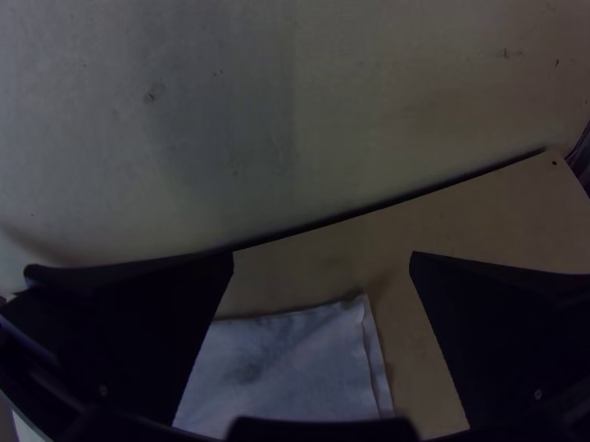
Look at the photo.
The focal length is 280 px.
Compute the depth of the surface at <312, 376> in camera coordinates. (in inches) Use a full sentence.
Looking through the camera, the surface at <312, 376> is about 8.6 inches away.

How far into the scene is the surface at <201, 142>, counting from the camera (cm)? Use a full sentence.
The z-distance from the camera to the surface at <201, 142> is 19.1 centimetres.

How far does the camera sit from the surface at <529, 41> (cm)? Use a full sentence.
The distance between the lens and the surface at <529, 41> is 12.7 centimetres.

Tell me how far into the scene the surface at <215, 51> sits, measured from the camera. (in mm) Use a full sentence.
The surface at <215, 51> appears at a camera distance of 134 millimetres.

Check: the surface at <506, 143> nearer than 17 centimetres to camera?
No.

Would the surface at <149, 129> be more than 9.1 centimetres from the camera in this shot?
Yes.

